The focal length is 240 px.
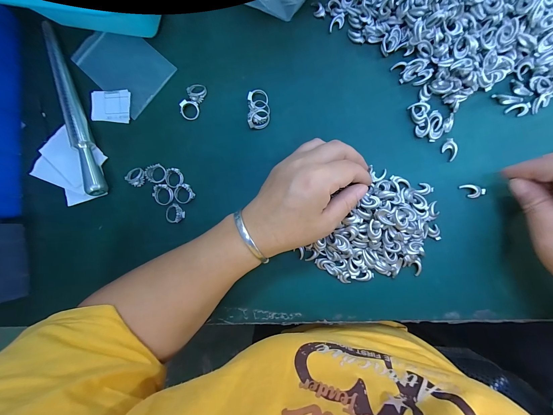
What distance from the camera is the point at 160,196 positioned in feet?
0.921

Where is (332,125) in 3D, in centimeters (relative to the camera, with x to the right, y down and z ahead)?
(6.0, -8.9, 26.1)

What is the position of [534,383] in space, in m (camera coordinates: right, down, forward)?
(0.331, 0.225, 0.310)

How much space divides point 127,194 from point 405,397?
32.8cm

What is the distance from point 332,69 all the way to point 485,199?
0.203 m

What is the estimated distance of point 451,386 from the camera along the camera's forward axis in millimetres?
180

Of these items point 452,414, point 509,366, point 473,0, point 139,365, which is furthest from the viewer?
point 509,366

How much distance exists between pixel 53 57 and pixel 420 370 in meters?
0.508

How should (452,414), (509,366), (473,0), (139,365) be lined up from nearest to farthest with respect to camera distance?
1. (452,414)
2. (139,365)
3. (473,0)
4. (509,366)

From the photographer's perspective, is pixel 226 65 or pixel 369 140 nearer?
pixel 369 140

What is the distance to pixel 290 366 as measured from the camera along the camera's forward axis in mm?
180

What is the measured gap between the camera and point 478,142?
0.784ft

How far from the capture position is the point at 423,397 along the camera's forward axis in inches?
6.70

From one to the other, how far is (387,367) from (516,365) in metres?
0.280

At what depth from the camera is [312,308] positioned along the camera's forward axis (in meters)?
0.253

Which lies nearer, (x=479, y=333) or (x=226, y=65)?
(x=226, y=65)

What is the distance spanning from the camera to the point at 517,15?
0.220 metres

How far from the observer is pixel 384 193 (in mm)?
239

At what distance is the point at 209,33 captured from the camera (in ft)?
0.923

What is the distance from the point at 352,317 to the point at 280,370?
10.5 centimetres

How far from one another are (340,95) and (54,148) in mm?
345

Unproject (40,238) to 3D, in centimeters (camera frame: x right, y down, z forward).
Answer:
(-32.2, 4.2, 33.0)

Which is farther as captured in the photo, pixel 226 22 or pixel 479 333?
pixel 479 333
